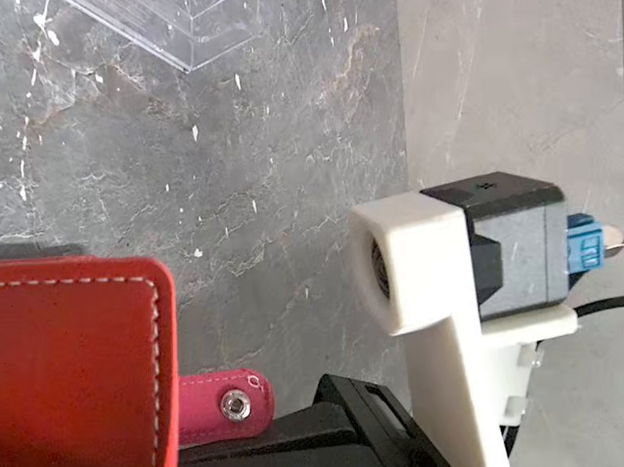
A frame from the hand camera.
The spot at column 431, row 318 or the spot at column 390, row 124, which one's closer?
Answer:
The spot at column 431, row 318
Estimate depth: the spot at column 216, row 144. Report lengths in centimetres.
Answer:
Around 24.4 cm
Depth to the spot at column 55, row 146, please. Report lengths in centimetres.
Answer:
Around 15.0 cm
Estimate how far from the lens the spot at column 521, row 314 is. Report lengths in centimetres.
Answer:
Around 16.5 cm
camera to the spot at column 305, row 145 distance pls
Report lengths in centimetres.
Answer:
Around 34.5 cm
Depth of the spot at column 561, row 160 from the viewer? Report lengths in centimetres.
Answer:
Around 63.3 cm
